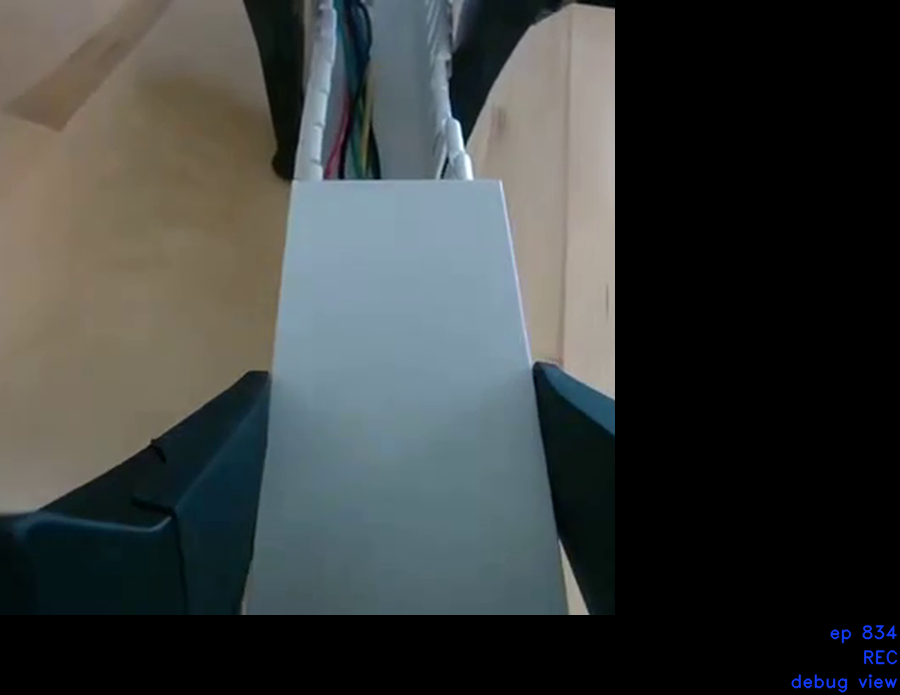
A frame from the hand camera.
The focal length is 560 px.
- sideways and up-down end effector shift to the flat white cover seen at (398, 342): 0.2 inches to the left, 0.6 inches up
